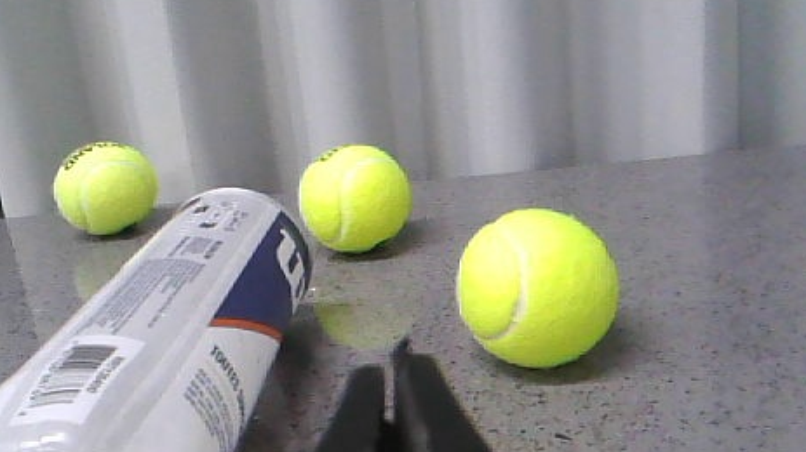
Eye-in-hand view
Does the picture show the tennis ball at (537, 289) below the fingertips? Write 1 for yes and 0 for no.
0
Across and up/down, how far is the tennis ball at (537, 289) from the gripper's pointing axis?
5.7 cm to the right, 8.4 cm down
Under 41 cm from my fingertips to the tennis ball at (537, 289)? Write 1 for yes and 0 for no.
1
